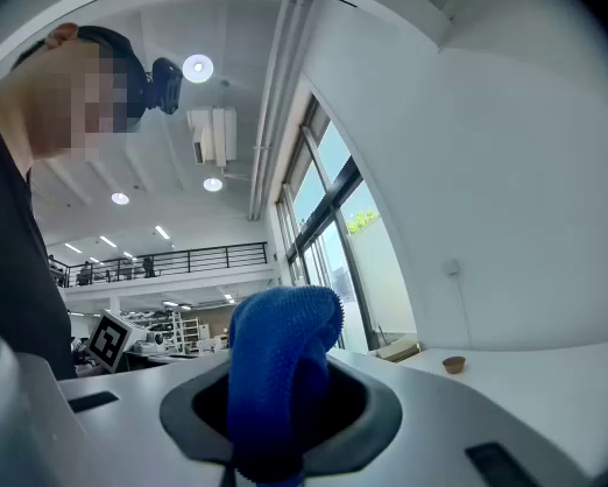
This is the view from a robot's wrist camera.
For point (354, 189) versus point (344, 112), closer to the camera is point (344, 112).
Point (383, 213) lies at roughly 1.4 m from the camera.
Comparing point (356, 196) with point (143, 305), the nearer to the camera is point (356, 196).
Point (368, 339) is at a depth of 1.9 m.
